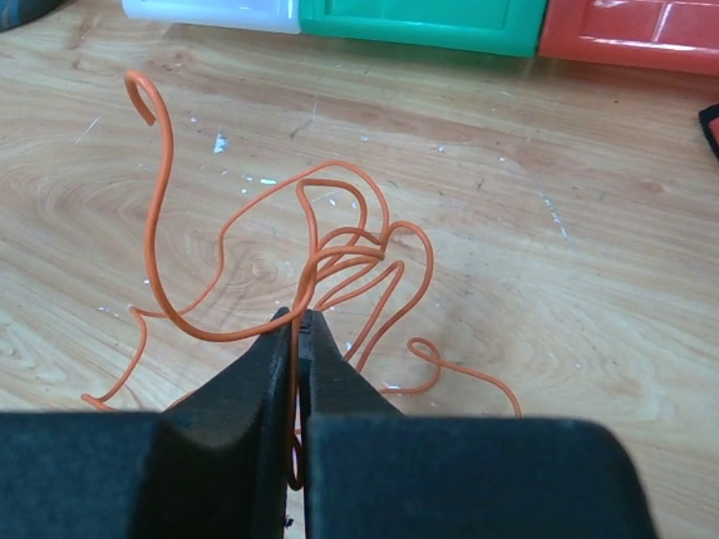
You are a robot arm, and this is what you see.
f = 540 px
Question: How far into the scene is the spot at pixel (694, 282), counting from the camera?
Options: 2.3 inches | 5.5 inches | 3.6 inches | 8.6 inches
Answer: 8.6 inches

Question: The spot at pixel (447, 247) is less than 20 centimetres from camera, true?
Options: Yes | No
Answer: No

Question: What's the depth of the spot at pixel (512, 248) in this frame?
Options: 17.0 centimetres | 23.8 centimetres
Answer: 23.8 centimetres

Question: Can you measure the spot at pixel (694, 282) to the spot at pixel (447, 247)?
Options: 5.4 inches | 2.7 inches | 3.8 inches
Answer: 3.8 inches

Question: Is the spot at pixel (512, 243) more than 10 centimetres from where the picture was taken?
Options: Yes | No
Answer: Yes

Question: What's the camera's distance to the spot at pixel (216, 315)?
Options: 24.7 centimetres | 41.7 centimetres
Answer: 24.7 centimetres

